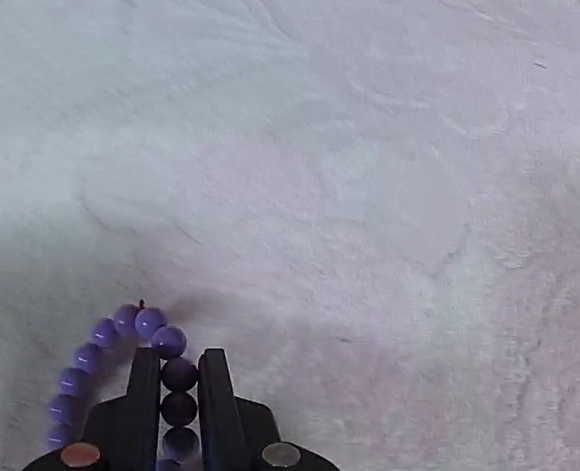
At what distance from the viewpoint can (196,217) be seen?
0.173 meters

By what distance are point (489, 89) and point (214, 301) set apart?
7.23 inches

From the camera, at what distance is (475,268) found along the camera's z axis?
0.173 meters

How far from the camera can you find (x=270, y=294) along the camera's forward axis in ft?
0.522

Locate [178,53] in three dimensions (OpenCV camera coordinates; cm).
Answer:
(-5.5, -9.5, 23.4)

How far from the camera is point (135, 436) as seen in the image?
0.257 ft

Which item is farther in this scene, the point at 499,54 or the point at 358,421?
the point at 499,54

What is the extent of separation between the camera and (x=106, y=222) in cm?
17.0

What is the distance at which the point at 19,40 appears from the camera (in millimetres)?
252

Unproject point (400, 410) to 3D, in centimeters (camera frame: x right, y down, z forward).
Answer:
(3.6, 5.3, 14.0)

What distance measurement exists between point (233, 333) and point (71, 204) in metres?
0.082

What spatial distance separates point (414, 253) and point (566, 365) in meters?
0.073

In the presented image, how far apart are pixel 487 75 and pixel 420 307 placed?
0.504ft

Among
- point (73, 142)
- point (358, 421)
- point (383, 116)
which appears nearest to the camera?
point (358, 421)

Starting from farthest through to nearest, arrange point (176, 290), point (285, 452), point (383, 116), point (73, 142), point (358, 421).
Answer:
point (383, 116), point (73, 142), point (176, 290), point (358, 421), point (285, 452)

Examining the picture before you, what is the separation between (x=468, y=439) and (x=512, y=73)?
204 millimetres

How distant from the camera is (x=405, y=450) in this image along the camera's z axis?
13.3cm

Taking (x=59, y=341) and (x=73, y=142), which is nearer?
(x=59, y=341)

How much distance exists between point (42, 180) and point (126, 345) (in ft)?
0.282

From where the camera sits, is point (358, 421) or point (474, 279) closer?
point (358, 421)

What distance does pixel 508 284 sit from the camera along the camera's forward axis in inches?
6.69

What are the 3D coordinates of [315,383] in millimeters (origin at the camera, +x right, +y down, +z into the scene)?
(9, 45, 143)

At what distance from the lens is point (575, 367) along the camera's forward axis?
15.1 centimetres
